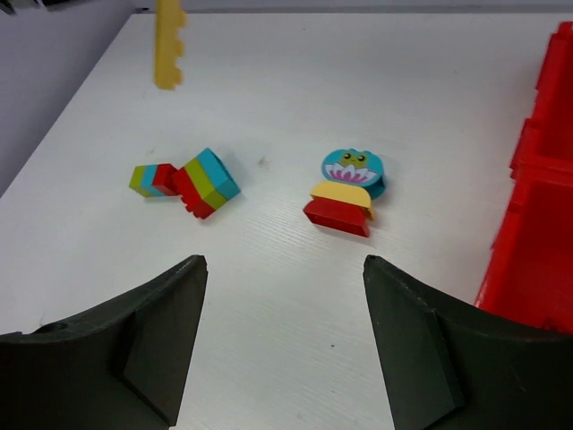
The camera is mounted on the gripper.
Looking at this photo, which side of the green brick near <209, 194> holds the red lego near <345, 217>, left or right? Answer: right
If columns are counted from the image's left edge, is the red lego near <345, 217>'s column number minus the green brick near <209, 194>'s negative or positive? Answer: positive
